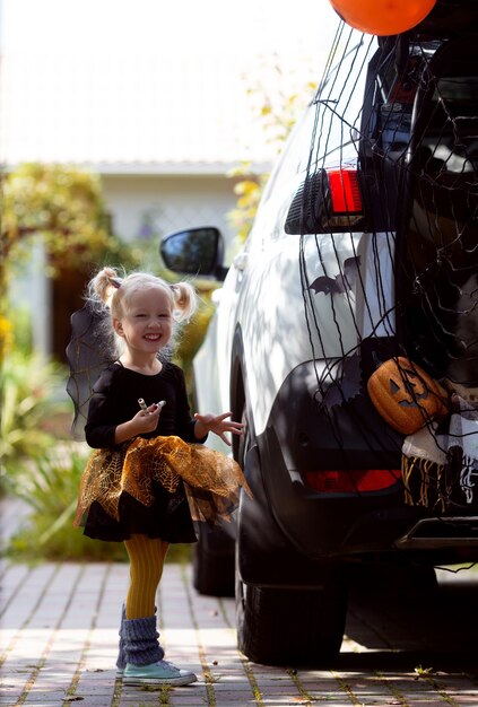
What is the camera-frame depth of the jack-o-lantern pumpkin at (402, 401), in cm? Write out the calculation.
Opposite edges: (382, 363), (438, 419)
Physical span across the view ≈ 23.0 cm
Span in the image = √((438 − 382)² + (419 − 363)²) = 79 px
Focal length ≈ 2320 px
Depth = focal length × physical span / span in the image = 2320 × 23.0 / 79 = 675.4 cm
